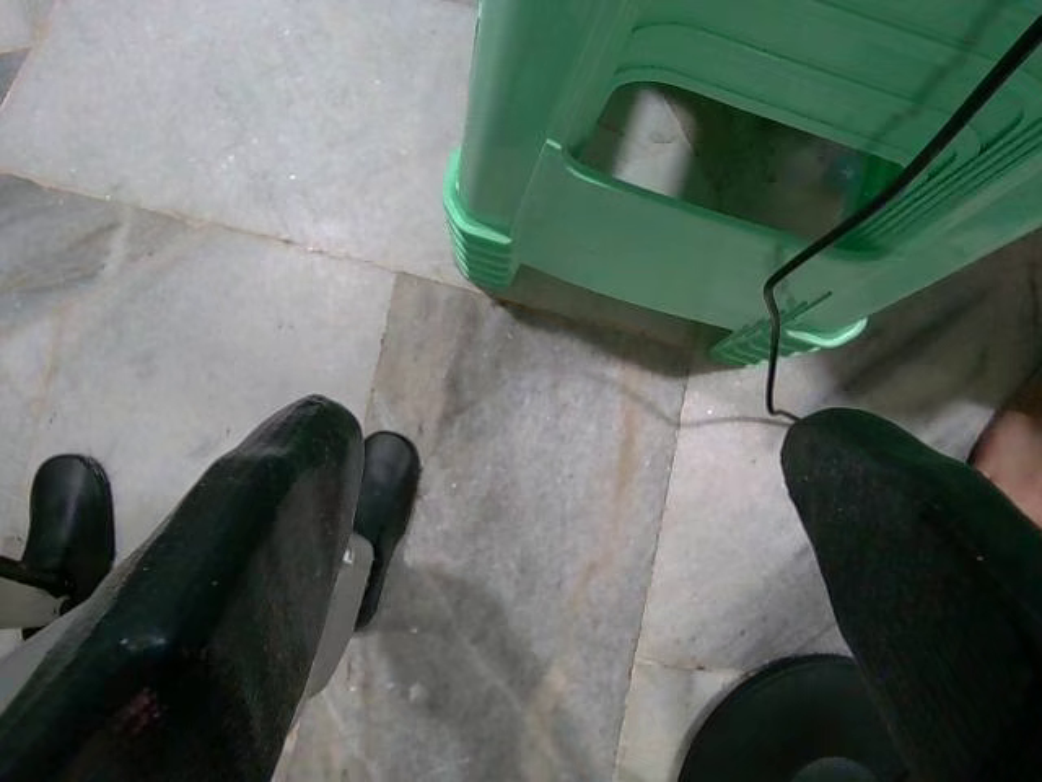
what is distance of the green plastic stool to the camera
26.7 cm

